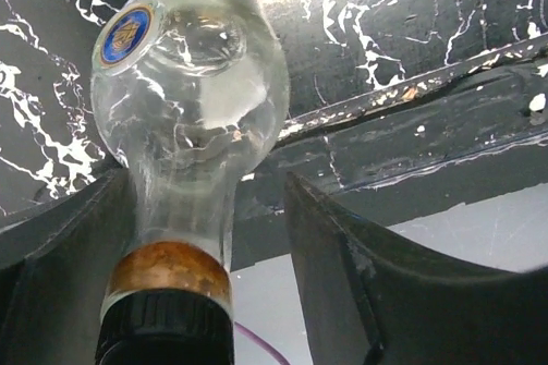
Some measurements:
Input: hand right of the bottle at (169,53)?
Output: Yes
Input: With respect to the image's vertical axis, is the black cap at (165,337) displaced down or up from the bottle at (169,53)?
Output: Down
Input: Which way should someone move the black cap at (165,337) so it appears centred left-to-right in the photo, with the camera unchanged?
Output: Right
Input: Would the fingertips undershoot the level of the bottle at (169,53) were the gripper moved 20 millimetres forward along its axis?
Output: Yes
